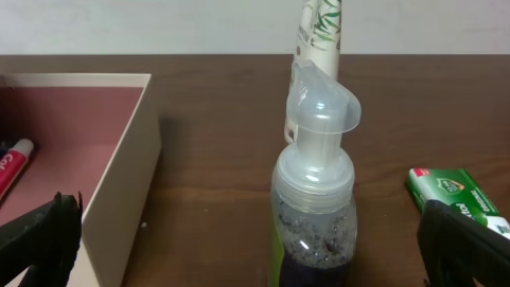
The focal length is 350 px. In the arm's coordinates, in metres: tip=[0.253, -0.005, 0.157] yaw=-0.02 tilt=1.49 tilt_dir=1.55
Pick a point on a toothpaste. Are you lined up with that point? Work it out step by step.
Toothpaste: pixel (447, 185)
Spot straight below the gripper: below the picture
Error right in the picture ≈ 0.170 m
Error up in the picture ≈ 0.162 m
Picture right, in the arm's axes = (cos(yaw), sin(yaw)) = (cos(-0.02), sin(-0.02)) = (1.000, -0.020)
Picture up, in the arm's axes = (-sin(yaw), cos(yaw)) = (0.020, 1.000)
Move = error right · picture right + error up · picture up = 0.170 · (1.000, -0.020) + 0.162 · (0.020, 1.000) = (0.173, 0.159) m
Goal = tip + move = (0.253, -0.005) + (0.173, 0.159) = (0.426, 0.154) m
Length of the move = √(0.173² + 0.159²) = 0.235 m
Lined up (within 0.02 m)? 0.235 ≥ 0.02, so no
